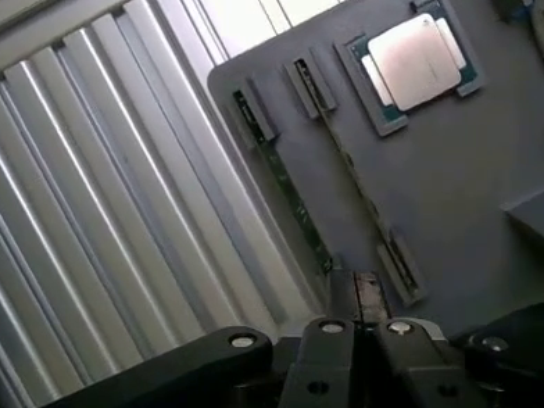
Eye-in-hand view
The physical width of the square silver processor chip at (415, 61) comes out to 4.9 cm.
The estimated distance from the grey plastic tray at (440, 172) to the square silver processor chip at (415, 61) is 6.4 cm.
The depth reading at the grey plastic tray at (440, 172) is 30.2 cm.
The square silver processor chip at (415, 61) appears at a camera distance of 28.6 cm.
